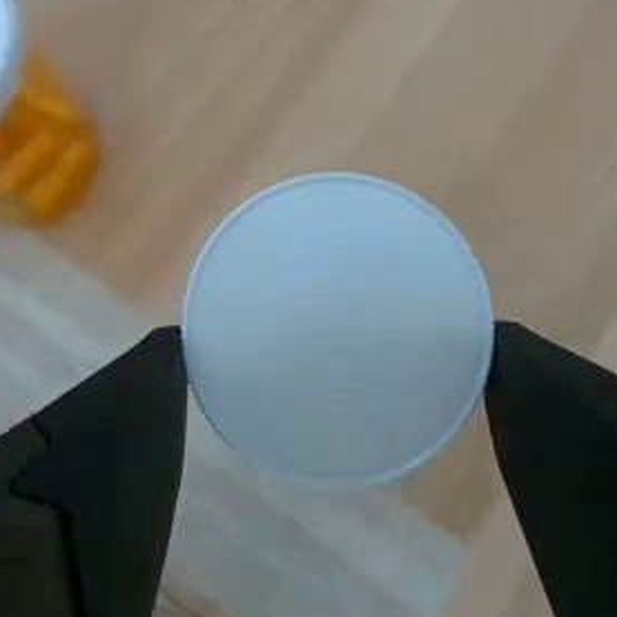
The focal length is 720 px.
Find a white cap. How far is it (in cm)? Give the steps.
Pixel: (339, 330)
Opposite edges: (183, 329), (493, 329)
Span in pixels = 493 − 183 = 310 px
Physical span ≈ 4.3 cm
Distance = focal length × physical span / span in pixels = 720 × 4.3 / 310 = 10.0 cm
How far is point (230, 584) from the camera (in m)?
0.160
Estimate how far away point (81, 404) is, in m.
0.079
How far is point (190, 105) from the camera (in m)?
0.184
